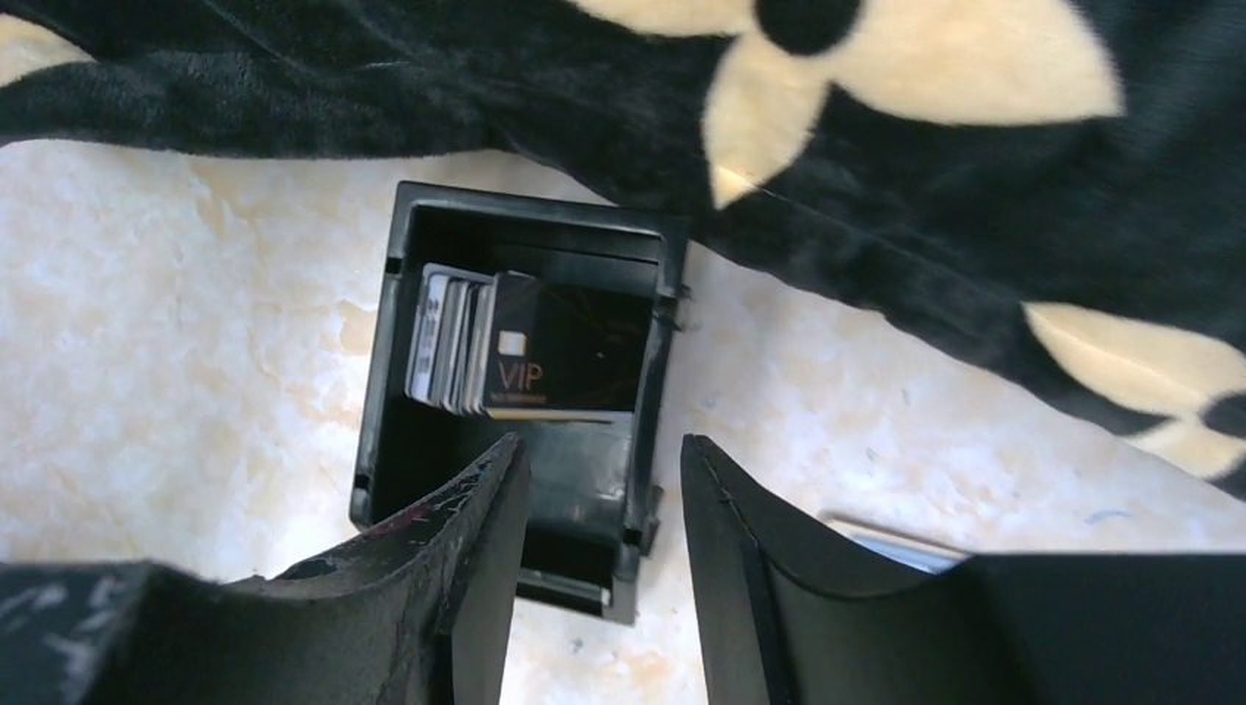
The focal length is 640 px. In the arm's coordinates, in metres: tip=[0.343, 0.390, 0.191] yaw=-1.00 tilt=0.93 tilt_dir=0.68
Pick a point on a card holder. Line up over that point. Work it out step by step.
Card holder: pixel (625, 241)
Spot straight below the gripper: (646, 423)
Gap right in the picture: about -0.011 m
Gap up in the picture: about 0.072 m
Picture right, in the arm's axes = (cos(yaw), sin(yaw)) = (cos(-1.00), sin(-1.00)) = (0.540, -0.841)
Picture up, in the arm's axes = (-sin(yaw), cos(yaw)) = (0.841, 0.540)
Move = gap right * picture right + gap up * picture up = -0.011 * (0.540, -0.841) + 0.072 * (0.841, 0.540) = (0.055, 0.048) m
New position = tip + move = (0.343, 0.390) + (0.055, 0.048) = (0.398, 0.438) m
Length of the move = sqrt(0.055^2 + 0.048^2) = 0.073 m
Lined up to begin with (within 0.02 m)? 0.073 >= 0.02, so no
